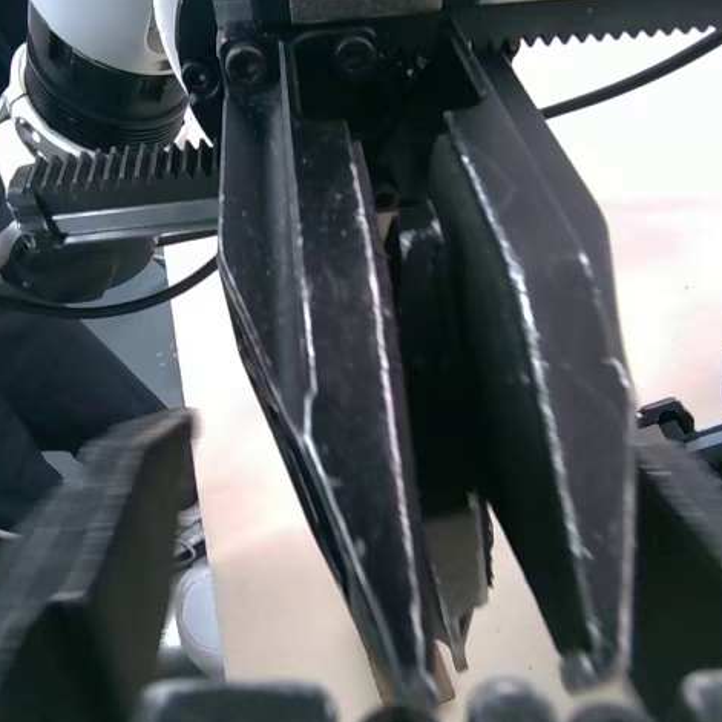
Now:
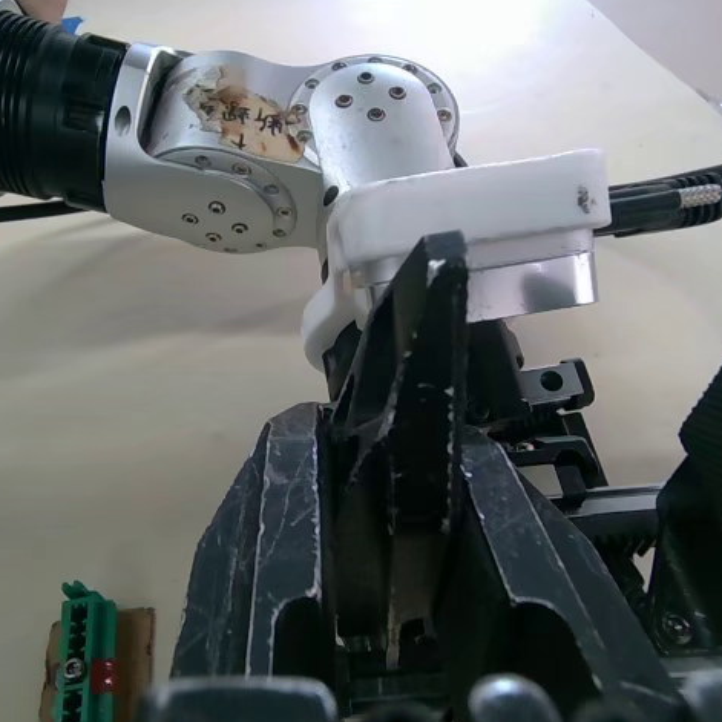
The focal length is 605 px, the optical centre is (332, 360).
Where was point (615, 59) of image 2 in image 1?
out of view
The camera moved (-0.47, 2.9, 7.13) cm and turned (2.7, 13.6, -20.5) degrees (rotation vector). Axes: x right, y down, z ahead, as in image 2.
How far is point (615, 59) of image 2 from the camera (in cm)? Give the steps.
Same point in image 1: out of view, so can't triangulate
Estimated depth: about 35.9 cm
